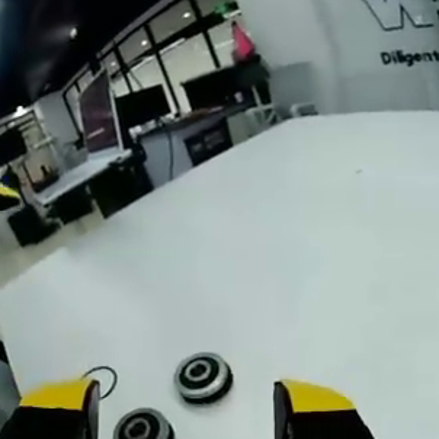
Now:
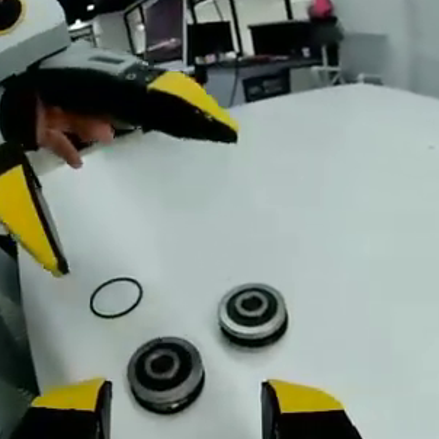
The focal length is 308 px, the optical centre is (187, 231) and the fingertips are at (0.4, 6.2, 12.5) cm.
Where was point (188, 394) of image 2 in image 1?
out of view
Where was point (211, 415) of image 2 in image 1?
out of view
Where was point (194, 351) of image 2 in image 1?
[159, 415]
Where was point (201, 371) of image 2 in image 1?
[168, 429]
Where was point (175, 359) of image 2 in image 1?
[146, 424]
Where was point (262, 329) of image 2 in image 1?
[211, 387]
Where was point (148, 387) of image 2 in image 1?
out of view
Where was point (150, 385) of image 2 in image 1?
out of view
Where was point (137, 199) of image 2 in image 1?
[99, 292]
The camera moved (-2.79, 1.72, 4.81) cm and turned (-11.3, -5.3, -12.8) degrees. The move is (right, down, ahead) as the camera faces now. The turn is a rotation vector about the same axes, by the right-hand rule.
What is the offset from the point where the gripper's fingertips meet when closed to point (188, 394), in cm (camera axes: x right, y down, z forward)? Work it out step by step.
Match in image 1: out of view, so can't triangulate
Depth by eye: about 14.0 cm
Right of the camera: about 0.1 cm
Down from the camera: about 8.2 cm
Offset = (right, down, depth) - fingertips = (0.1, 8.2, 14.0) - (0.4, 6.2, 12.5) = (-0.3, 2.0, 1.5) cm
Between the fingers? no
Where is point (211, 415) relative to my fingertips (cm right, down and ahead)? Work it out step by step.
Match in image 1: out of view, so can't triangulate
Depth by eye: about 14.1 cm
Right of the camera: about 1.3 cm
Down from the camera: about 9.6 cm
Offset = (right, down, depth) - fingertips = (1.3, 9.6, 14.1) - (0.4, 6.2, 12.5) = (0.9, 3.4, 1.6) cm
Between the fingers? no
